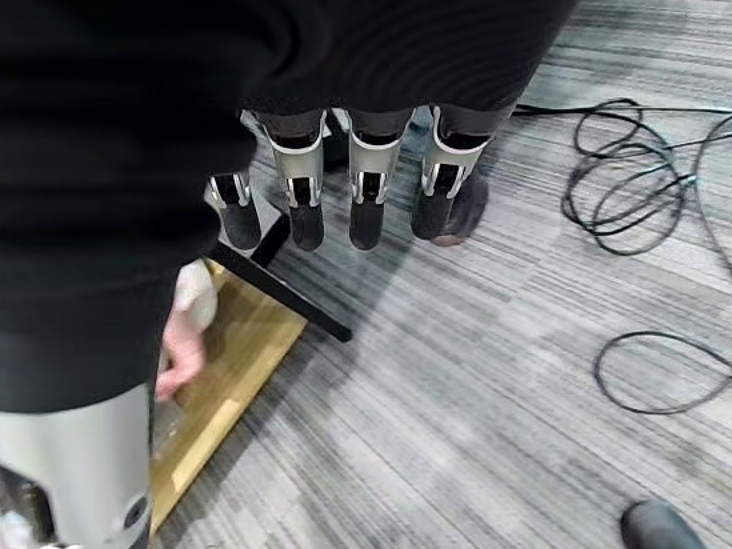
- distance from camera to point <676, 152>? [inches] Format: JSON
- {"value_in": 27.3}
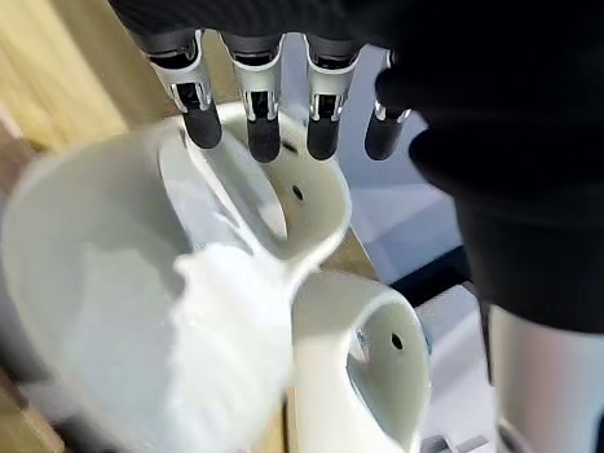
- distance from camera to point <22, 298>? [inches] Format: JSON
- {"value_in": 3.8}
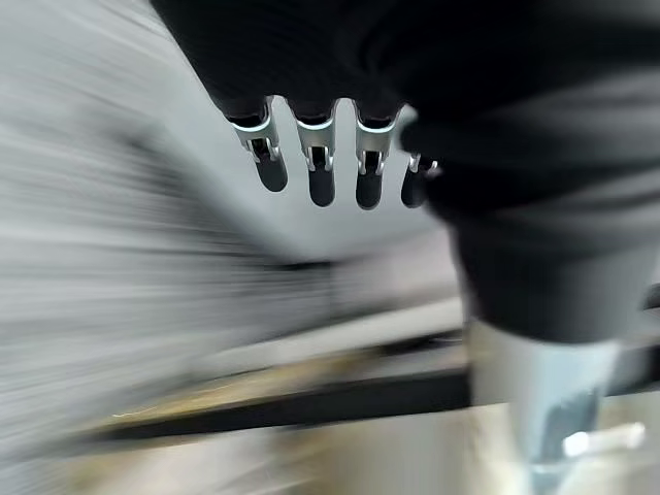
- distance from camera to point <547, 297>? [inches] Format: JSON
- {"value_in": 3.3}
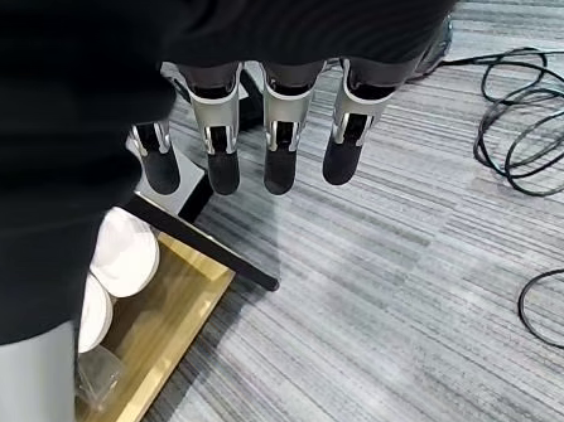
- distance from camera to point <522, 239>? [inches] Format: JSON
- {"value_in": 24.6}
